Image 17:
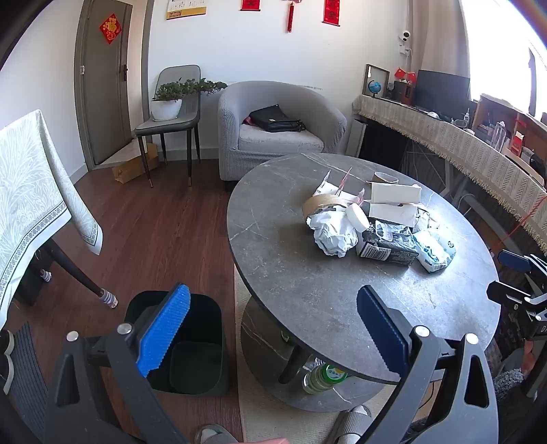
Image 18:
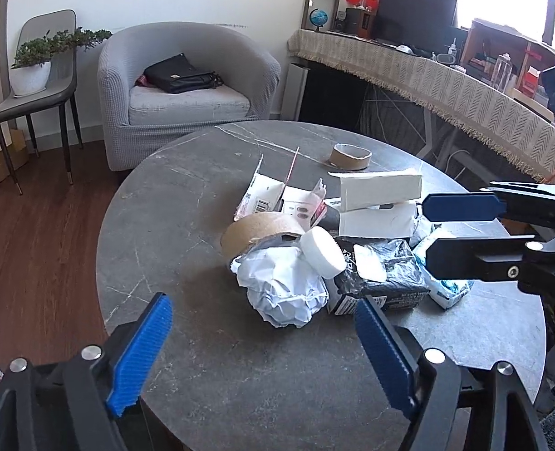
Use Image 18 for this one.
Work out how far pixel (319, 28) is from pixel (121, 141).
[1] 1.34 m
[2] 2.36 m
1
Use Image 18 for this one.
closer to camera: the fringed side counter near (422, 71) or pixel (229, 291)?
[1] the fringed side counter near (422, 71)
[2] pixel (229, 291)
2
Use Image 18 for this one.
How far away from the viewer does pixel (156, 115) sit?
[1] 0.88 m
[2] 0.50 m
1
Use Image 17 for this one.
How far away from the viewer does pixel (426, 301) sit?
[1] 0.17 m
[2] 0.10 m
1
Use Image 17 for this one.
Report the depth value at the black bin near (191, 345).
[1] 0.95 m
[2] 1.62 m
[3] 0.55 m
3
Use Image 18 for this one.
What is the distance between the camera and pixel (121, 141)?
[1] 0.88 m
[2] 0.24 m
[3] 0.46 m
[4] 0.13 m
1
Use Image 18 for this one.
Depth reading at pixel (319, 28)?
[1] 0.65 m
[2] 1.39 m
2
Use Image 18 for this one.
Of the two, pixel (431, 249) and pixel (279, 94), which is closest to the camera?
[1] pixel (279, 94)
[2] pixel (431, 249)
2
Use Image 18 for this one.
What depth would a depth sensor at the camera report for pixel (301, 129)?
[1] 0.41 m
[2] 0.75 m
1
